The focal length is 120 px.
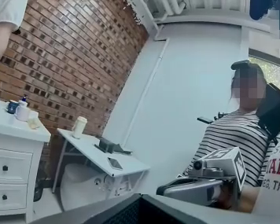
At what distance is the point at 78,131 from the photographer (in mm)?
1055

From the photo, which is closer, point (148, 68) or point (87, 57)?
point (87, 57)

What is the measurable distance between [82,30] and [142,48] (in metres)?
1.208

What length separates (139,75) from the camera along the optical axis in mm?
1937

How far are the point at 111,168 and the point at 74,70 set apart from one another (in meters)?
1.239

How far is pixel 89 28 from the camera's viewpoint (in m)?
1.351

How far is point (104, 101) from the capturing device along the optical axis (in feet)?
5.792

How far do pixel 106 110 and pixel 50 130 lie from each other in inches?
33.80

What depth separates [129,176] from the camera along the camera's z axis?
0.977m

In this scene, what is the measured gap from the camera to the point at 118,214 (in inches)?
2.32

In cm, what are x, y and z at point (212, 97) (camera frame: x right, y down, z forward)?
(84.4, -19.9, 128.1)

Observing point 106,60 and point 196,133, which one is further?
point 106,60

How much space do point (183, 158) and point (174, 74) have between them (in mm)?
1136

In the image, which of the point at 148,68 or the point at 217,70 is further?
the point at 148,68

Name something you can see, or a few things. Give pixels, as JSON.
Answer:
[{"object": "drawers", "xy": [5, 166]}]

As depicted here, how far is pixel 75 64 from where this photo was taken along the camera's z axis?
1321 millimetres

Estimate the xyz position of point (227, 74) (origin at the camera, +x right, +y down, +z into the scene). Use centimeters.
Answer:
(107.5, -51.2, 130.5)

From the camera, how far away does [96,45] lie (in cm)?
148.7
